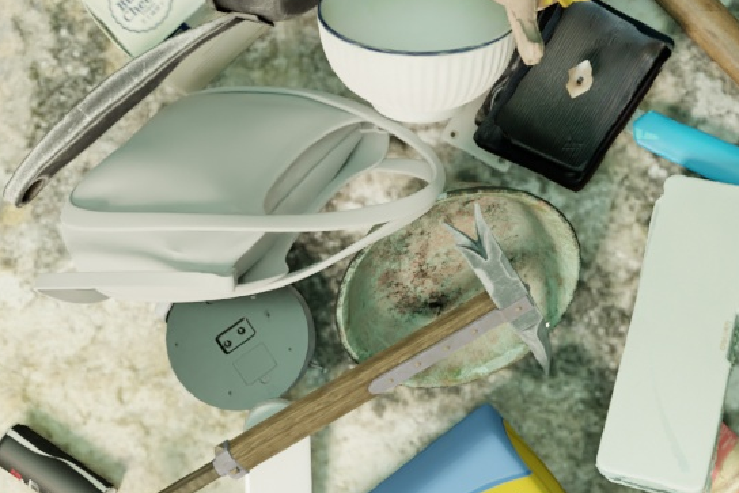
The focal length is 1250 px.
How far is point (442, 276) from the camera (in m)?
0.754
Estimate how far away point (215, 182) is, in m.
0.682
